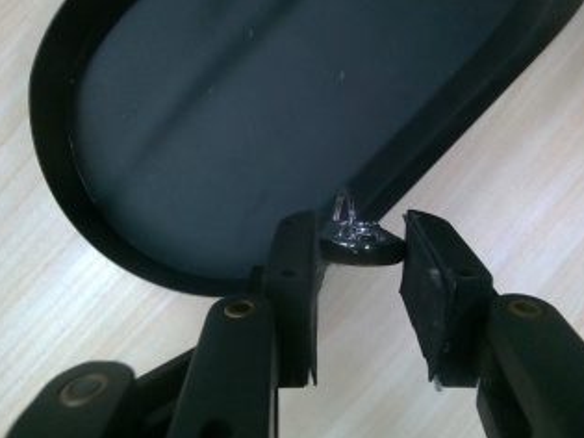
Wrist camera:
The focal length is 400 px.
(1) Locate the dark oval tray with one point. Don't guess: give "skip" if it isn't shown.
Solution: <54, 164>
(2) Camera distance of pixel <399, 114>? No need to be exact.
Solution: 21 centimetres.
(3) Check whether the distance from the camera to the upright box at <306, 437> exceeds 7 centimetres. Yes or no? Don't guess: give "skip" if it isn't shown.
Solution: skip
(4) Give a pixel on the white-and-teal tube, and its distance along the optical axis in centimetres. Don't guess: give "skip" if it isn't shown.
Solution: skip
